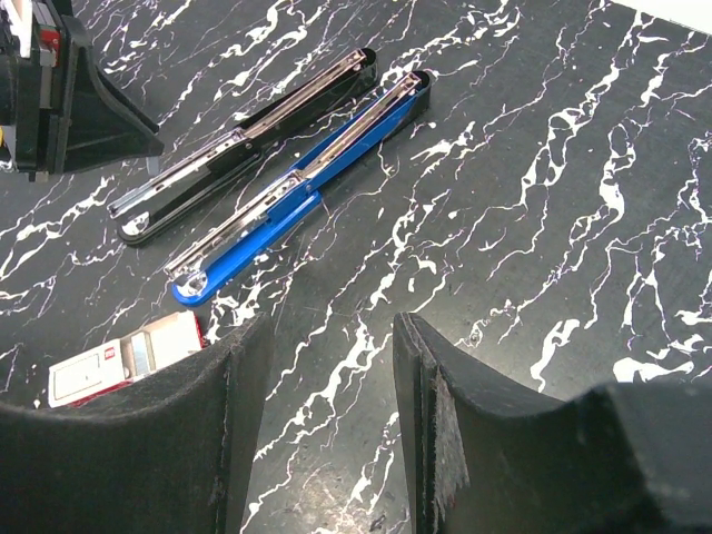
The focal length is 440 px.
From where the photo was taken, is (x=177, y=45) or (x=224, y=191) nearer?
(x=224, y=191)

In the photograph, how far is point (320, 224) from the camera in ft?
1.242

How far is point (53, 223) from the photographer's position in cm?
43.9

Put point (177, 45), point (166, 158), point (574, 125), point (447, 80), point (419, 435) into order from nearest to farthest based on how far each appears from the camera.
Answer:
point (419, 435) → point (574, 125) → point (447, 80) → point (166, 158) → point (177, 45)

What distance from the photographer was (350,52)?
436 mm

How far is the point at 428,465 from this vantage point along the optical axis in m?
0.092

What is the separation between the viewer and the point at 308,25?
46.0cm

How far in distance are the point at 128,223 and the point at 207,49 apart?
0.220m

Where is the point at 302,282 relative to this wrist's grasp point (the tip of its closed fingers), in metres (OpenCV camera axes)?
(-0.037, -0.008, 0.215)

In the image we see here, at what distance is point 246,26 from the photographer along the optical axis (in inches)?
18.81

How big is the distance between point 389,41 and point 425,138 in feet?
0.401

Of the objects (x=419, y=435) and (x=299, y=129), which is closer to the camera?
(x=419, y=435)

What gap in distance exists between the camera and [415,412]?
10.8 centimetres

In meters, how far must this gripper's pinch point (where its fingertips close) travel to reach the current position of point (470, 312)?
0.204

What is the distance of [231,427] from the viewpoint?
0.094 meters

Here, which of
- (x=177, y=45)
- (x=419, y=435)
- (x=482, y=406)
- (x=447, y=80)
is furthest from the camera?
(x=177, y=45)

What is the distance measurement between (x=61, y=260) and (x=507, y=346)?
0.415 metres

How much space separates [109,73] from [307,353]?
0.409 m

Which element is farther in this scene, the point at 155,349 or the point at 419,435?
the point at 155,349

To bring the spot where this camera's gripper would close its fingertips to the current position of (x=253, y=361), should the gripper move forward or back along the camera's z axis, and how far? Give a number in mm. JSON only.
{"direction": "back", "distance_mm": 34}

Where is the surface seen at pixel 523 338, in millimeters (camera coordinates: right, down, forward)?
(121, 49, 316)

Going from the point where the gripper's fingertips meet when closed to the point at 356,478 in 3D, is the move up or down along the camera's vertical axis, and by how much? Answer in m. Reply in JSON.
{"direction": "down", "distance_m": 0.129}

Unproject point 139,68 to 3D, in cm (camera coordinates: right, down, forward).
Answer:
(-24.5, -22.9, 49.0)

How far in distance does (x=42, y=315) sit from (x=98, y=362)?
9.9 centimetres

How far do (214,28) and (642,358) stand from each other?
52.3 centimetres

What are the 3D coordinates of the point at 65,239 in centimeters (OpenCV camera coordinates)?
(-28.9, -3.1, 42.9)

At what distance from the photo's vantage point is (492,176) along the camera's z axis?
1.188ft
